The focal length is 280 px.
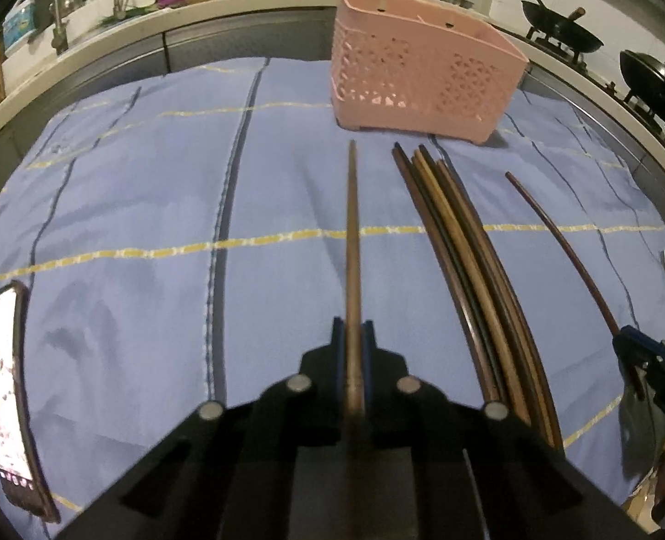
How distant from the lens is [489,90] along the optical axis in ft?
0.58

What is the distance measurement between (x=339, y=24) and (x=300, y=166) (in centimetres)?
12.7

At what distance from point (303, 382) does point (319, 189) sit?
0.12m

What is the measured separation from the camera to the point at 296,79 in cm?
26.7

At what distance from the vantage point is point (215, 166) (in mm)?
174

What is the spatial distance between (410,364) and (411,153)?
0.16 meters

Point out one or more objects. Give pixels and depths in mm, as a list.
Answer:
- brown chopstick (353, 230): 154 mm
- pink basket (419, 75): 171 mm

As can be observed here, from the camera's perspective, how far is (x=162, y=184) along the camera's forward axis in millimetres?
162

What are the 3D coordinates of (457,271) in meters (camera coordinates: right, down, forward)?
(0.069, 0.001, 0.147)

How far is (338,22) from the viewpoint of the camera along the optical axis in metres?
0.16

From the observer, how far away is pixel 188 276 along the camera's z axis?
0.13m

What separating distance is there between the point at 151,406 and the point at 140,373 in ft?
0.05

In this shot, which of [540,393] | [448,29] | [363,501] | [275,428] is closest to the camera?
[275,428]

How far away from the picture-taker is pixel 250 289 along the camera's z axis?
0.435 feet

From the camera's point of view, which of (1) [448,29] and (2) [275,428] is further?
(1) [448,29]

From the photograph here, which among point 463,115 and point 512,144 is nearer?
point 463,115

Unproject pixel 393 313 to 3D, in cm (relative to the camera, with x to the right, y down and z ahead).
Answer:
(2.9, 2.1, 13.5)

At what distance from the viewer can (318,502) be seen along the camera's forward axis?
8.7cm
